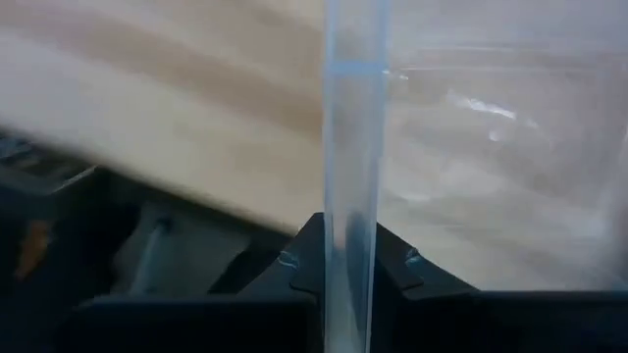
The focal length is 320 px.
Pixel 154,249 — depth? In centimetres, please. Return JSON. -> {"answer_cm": 25.1}
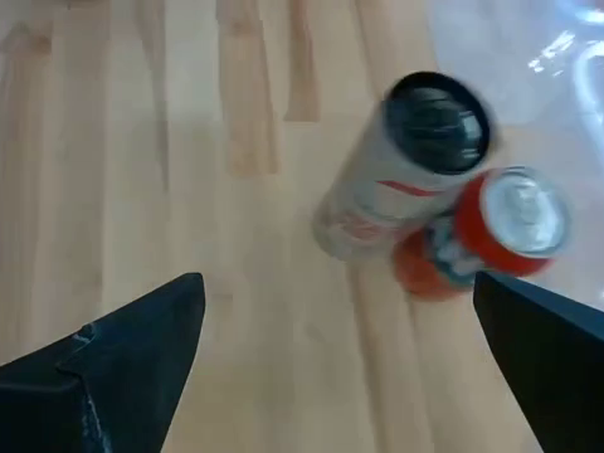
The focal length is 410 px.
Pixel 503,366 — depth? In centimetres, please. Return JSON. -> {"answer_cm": 9.5}
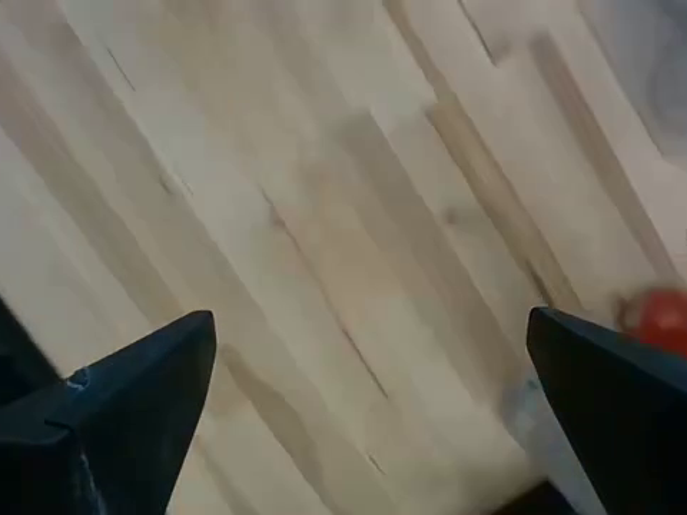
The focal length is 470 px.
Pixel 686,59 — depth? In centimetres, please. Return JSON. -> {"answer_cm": 31.4}
